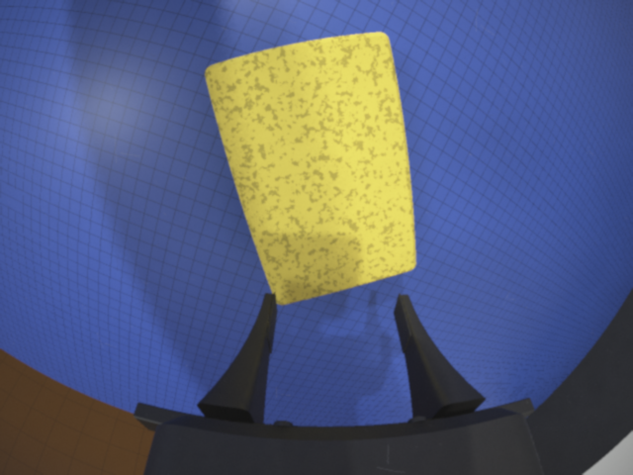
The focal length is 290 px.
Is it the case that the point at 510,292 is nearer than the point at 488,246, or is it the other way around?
the point at 488,246

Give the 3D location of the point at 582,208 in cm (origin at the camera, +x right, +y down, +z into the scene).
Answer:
(24.1, -2.6, 18.9)

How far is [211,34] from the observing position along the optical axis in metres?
0.110

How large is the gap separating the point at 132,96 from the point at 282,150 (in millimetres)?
88

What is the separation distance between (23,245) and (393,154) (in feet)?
0.802

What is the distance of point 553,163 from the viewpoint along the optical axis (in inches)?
6.50

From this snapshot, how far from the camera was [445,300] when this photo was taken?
0.201 metres

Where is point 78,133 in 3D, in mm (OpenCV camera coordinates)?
(-130, -57, 117)

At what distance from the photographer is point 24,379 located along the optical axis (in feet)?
0.952

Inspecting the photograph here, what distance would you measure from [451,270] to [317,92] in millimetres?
150

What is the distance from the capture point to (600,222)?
0.202 meters

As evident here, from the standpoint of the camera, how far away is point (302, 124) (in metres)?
0.105

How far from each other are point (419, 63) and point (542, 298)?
0.248 metres

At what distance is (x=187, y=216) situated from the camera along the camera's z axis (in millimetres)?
148

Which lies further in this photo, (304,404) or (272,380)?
(304,404)

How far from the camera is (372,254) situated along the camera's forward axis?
135mm

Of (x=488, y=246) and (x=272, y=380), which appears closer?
(x=488, y=246)
